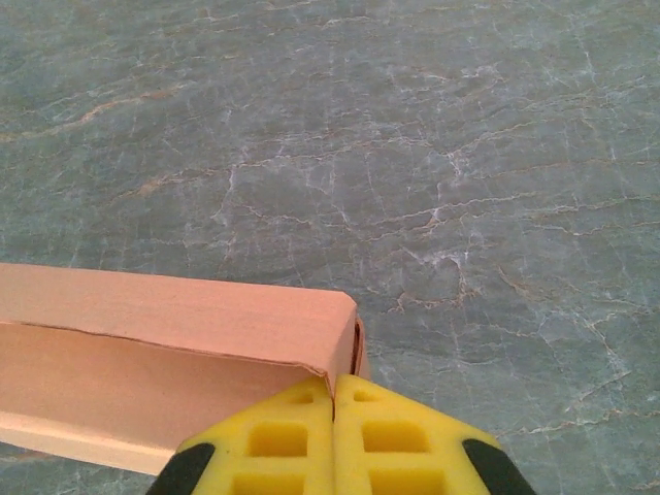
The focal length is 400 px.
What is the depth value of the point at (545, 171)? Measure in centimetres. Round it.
24 cm.
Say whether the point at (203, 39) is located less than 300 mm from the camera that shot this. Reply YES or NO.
NO.
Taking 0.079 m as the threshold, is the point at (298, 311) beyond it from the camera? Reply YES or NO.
YES.
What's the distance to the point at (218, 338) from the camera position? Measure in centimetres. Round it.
9 cm.
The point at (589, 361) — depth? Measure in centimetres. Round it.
19 cm.
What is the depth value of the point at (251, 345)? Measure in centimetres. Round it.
9 cm.
